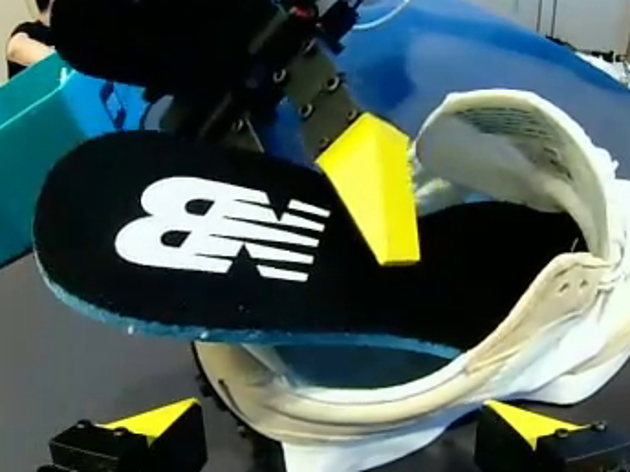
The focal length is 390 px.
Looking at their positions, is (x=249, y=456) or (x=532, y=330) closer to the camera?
(x=532, y=330)

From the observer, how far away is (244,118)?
5.33 inches

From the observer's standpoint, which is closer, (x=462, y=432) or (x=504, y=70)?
(x=462, y=432)

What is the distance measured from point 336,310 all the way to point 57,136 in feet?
1.070

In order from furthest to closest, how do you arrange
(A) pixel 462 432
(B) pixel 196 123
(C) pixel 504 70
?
(C) pixel 504 70, (A) pixel 462 432, (B) pixel 196 123

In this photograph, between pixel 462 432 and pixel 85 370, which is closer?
pixel 462 432

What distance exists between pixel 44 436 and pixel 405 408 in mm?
258

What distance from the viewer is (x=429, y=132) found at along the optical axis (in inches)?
5.22

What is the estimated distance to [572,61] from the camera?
1.440 ft

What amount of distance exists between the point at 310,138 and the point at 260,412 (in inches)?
3.58

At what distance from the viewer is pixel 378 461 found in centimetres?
16.1

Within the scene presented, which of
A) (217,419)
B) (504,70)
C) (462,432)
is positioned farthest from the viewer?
(504,70)

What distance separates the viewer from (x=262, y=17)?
0.124m

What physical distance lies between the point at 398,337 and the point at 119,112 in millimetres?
425

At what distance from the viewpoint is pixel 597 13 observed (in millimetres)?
1754

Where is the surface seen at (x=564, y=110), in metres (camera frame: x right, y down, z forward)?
(0.273, -0.145, 0.349)

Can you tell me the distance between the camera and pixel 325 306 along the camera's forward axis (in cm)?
8.2

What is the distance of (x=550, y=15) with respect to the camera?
6.023 ft

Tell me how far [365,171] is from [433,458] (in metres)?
0.149

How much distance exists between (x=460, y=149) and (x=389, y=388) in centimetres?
8.9

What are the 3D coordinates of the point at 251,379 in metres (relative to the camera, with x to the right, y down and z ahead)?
(-0.020, 0.045, 0.114)

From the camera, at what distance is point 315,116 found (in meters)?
0.110

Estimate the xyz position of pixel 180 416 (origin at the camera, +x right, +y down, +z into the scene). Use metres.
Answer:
(-0.036, 0.046, 0.089)
